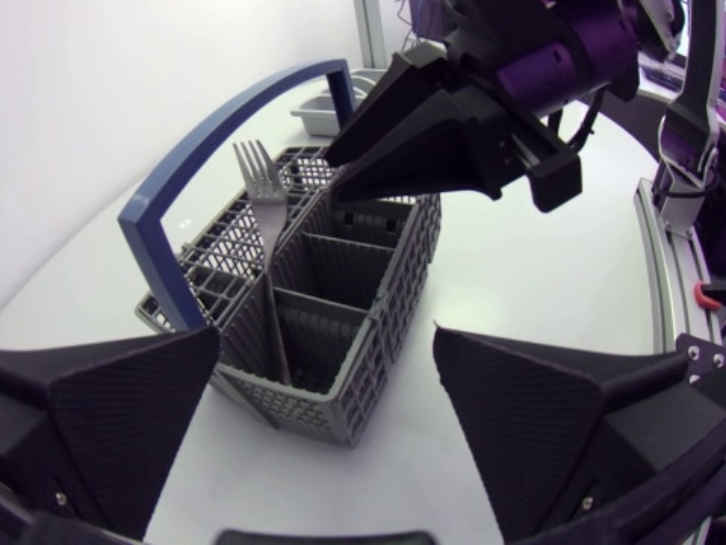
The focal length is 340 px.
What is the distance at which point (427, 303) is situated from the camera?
1.061ft

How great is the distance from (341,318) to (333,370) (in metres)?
0.059

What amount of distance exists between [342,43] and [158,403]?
135.1 centimetres

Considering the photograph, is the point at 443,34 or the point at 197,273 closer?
the point at 197,273

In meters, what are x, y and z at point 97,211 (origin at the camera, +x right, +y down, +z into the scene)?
(-0.533, -0.116, 0.534)

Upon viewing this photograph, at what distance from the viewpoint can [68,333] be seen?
1.066 feet

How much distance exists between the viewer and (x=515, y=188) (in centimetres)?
43.1

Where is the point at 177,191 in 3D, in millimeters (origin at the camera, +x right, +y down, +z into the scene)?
(-73, -32, 119)

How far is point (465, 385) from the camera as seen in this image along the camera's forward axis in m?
0.091

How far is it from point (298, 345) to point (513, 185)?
1.214ft

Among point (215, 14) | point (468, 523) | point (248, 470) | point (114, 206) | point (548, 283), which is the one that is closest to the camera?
point (468, 523)

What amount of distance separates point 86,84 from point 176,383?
2.269 feet

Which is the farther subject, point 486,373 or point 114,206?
point 114,206

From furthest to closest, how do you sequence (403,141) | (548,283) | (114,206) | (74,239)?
(114,206), (74,239), (548,283), (403,141)

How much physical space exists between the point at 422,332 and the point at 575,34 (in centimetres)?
25.7

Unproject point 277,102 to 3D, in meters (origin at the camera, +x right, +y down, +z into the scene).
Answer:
(-0.213, -0.437, 0.784)

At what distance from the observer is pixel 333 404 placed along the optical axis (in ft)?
0.501

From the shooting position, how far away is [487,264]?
1.139 ft

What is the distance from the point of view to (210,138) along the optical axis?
129mm

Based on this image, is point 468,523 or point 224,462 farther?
point 224,462

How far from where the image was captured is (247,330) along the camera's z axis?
0.194 meters

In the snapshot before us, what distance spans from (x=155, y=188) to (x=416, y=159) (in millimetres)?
118

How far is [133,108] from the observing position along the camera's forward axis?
20.93 inches
